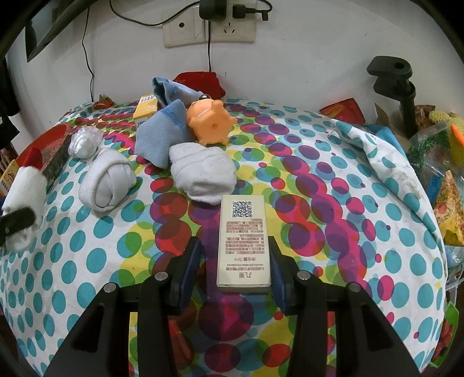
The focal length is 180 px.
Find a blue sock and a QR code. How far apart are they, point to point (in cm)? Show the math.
Blue sock: at (166, 128), depth ≈ 15.4 cm
QR code: at (240, 208), depth ≈ 11.5 cm
Offset in the image plane ≈ 9.9 cm
Depth offset = 15.4 - 11.5 = 3.9 cm
Straight-line distance = √(offset in the image plane² + depth offset²) = √(9.9² + 3.9²) = 10.6 cm
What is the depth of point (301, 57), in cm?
21.2
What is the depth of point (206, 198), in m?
0.142
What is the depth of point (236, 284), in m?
0.088
